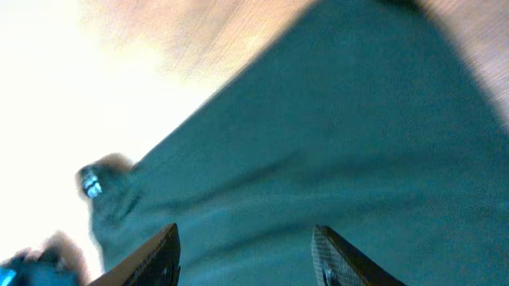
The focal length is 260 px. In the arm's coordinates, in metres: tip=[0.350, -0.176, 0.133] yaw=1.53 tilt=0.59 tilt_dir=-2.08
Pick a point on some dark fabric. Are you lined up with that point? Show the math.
Dark fabric: pixel (348, 140)
Spot straight below the gripper: (342, 158)
Error right in the picture ≈ 0.004 m
Error up in the picture ≈ 0.016 m
Picture right, in the arm's axes = (cos(yaw), sin(yaw)) = (cos(1.53), sin(1.53)) = (0.041, 0.999)
Picture up, in the arm's axes = (-sin(yaw), cos(yaw)) = (-0.999, 0.041)
Move = error right × picture right + error up × picture up = 0.004 × (0.041, 0.999) + 0.016 × (-0.999, 0.041) = (-0.016, 0.005) m
New position = tip + move = (0.350, -0.176) + (-0.016, 0.005) = (0.334, -0.171) m
Length of the move = √((-0.016)² + 0.005²) = 0.017 m
Lined up (within 0.02 m)? 0.017 < 0.02, so yes
